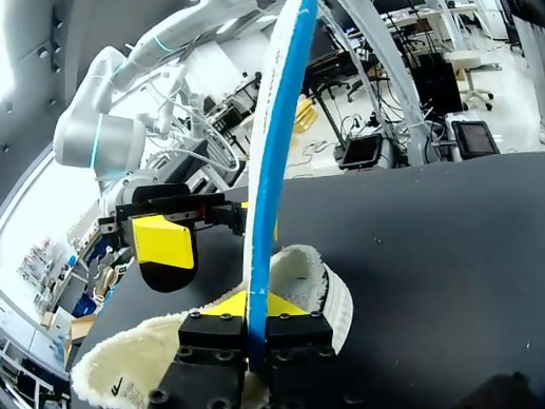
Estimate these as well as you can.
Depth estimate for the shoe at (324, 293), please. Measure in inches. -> 4.8 in
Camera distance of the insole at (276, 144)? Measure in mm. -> 68 mm
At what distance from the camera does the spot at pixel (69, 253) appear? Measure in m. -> 2.835 m
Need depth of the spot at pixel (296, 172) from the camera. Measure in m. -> 2.014 m
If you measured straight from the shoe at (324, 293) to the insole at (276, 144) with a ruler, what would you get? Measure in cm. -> 9.4 cm
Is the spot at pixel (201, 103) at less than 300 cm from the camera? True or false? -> True
